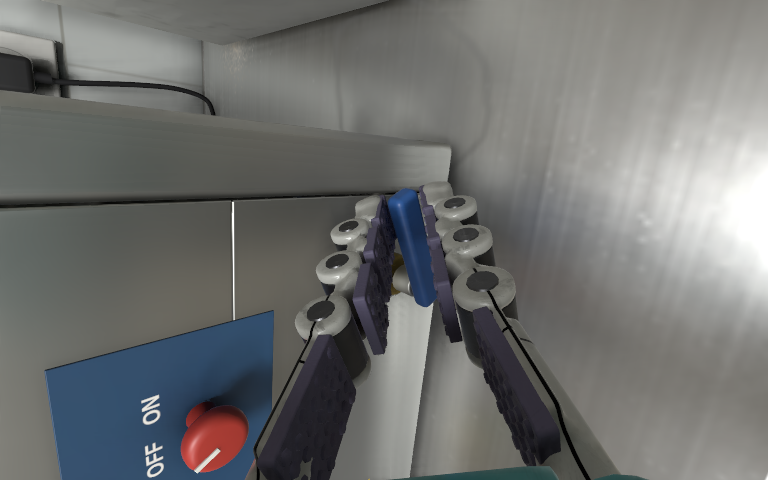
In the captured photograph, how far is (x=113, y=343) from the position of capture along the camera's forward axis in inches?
4.90

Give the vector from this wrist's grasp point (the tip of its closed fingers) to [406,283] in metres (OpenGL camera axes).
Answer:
(0.002, -0.024, -0.032)

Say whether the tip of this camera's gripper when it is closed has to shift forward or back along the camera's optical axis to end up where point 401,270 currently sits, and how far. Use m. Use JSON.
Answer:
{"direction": "forward", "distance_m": 0.037}

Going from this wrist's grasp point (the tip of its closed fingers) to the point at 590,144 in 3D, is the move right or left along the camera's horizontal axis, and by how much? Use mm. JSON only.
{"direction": "right", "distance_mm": 94}

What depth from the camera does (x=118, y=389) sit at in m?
0.128

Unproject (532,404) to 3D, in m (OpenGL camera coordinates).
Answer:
(0.025, -0.027, -0.062)

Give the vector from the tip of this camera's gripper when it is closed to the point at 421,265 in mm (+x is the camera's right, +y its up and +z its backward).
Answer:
(7, -15, -19)

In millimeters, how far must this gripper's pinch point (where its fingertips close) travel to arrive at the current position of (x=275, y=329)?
76

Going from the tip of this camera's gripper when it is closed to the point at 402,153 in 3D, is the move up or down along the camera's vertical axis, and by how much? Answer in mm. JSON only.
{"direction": "up", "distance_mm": 43}

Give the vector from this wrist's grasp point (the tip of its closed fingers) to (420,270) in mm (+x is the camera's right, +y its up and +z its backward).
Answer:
(7, -17, -20)

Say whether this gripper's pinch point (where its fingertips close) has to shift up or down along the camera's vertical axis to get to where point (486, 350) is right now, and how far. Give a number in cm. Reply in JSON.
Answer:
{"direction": "down", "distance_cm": 2.7}

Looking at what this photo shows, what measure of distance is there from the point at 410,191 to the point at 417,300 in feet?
0.188

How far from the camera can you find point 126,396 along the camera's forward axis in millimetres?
130

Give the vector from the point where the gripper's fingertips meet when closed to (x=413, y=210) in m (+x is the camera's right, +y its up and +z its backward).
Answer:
(0.003, 0.009, -0.005)

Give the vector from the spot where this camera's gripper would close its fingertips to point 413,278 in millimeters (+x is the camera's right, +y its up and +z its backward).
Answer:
(4, -21, -23)

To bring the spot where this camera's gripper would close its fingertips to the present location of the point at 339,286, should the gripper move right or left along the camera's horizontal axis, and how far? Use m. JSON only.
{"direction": "left", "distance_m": 0.023}

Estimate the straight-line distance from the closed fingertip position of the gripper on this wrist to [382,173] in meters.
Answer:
0.054

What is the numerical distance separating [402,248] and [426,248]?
0.012 metres

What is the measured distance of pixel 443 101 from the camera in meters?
0.245

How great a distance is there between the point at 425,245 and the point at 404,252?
0.010m
